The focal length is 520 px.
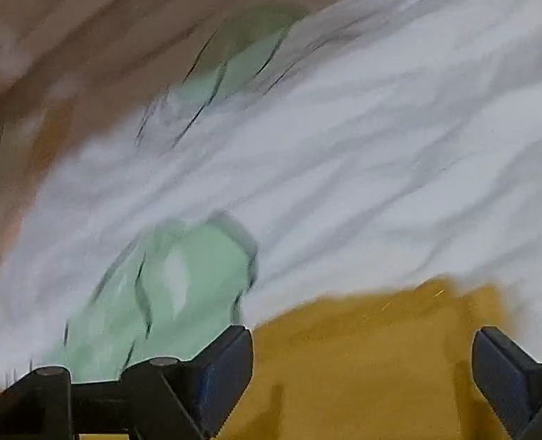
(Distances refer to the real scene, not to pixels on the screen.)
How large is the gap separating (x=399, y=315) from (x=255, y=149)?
9.07 inches

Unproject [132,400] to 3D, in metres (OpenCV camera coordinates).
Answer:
(-0.025, 0.031, 0.085)

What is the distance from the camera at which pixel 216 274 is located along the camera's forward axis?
0.326m

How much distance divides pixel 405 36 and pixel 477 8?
66mm

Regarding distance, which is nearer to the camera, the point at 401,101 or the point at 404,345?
the point at 404,345

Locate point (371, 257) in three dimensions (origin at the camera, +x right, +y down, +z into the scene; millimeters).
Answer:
(48, 18, 248)

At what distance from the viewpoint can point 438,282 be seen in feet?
0.696

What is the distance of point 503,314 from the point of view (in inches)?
7.23

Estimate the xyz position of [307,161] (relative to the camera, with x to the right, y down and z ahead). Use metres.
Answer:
(0.024, -0.039, 0.350)

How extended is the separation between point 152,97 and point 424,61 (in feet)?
1.589

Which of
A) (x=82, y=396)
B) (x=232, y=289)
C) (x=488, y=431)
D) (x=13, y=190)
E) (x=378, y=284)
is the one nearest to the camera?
(x=82, y=396)

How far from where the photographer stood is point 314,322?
0.236 metres

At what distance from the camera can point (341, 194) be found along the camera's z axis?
0.985 feet

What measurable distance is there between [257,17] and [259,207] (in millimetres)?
458

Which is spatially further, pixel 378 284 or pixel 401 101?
pixel 401 101

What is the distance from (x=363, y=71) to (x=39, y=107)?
33.77 inches

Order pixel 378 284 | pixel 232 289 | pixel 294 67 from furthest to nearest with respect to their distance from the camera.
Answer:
pixel 294 67
pixel 232 289
pixel 378 284

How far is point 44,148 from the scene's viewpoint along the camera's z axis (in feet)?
2.841

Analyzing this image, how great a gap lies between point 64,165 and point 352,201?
0.612 m

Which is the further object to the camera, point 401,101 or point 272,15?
point 272,15

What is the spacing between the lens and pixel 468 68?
0.336 metres

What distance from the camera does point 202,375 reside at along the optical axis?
11.1 centimetres

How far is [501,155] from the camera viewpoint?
25.0 cm
